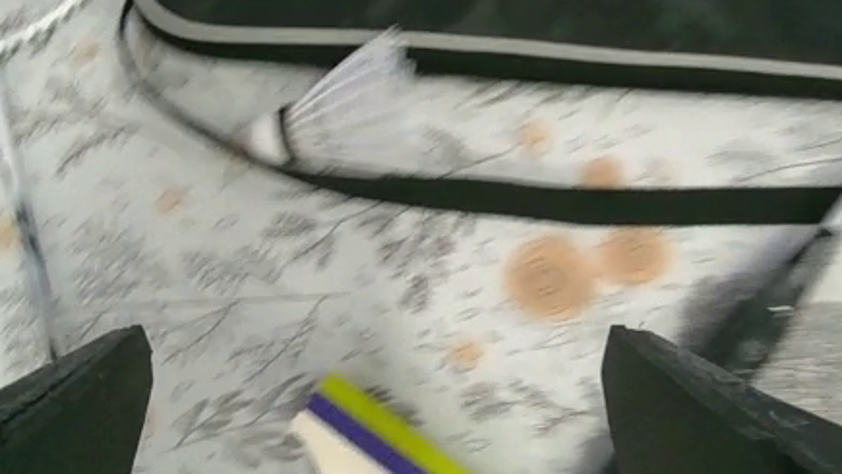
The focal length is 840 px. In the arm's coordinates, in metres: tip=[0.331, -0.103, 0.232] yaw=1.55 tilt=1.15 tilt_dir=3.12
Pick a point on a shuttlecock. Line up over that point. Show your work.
Shuttlecock: at (339, 126)
Spot straight below the gripper: (374, 418)
Error right in the picture ≈ -0.016 m
Error up in the picture ≈ 0.124 m
Picture right, in the arm's axes = (cos(yaw), sin(yaw)) = (cos(1.55), sin(1.55)) = (0.021, 1.000)
Picture up, in the arm's axes = (-sin(yaw), cos(yaw)) = (-1.000, 0.021)
Move = error right * picture right + error up * picture up = -0.016 * (0.021, 1.000) + 0.124 * (-1.000, 0.021) = (-0.124, -0.013) m
Goal = tip + move = (0.331, -0.103) + (-0.124, -0.013) = (0.207, -0.116) m
Distance to move = sqrt((-0.124)^2 + (-0.013)^2) = 0.125 m
Lined up before the move (within 0.02 m)? 0.125 >= 0.02, so no
